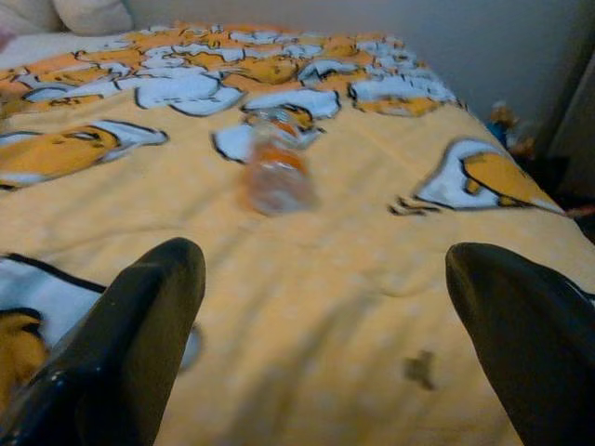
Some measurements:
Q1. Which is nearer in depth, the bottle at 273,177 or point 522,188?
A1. The bottle at 273,177

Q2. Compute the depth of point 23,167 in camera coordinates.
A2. 15.3 inches

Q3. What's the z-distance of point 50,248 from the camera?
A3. 11.9 inches

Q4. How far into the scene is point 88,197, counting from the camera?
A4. 14.0 inches

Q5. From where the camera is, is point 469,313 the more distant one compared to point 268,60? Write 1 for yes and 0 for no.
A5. 0

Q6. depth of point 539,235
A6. 12.8 inches

